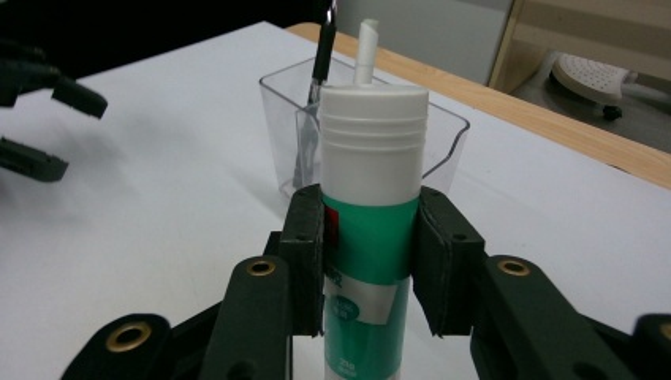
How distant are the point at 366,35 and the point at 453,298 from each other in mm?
184

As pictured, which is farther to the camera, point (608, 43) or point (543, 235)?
point (608, 43)

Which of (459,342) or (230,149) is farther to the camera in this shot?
(230,149)

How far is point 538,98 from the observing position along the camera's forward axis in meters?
1.600

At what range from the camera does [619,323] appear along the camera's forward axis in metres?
0.212

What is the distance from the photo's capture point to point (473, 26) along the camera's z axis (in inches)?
52.79

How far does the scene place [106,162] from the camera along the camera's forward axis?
1.082 feet

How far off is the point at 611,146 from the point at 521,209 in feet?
0.611

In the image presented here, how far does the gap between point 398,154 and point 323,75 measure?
0.615ft

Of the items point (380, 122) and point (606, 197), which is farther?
point (606, 197)

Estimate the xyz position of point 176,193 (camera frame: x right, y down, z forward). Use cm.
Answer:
(-13.7, 0.4, 29.8)

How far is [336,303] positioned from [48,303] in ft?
0.766

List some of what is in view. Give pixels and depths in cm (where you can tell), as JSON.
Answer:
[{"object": "clear divided holder", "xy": [443, 133]}, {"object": "glue stick", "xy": [372, 208], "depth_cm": 8.3}, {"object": "black pen", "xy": [322, 65], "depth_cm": 24.8}]

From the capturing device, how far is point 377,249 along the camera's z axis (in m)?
0.086

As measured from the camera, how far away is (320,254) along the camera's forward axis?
8.3cm

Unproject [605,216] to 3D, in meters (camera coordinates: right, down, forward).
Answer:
(0.217, 0.021, 0.274)

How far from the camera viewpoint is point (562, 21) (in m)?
1.169

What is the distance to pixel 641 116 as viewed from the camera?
4.890ft
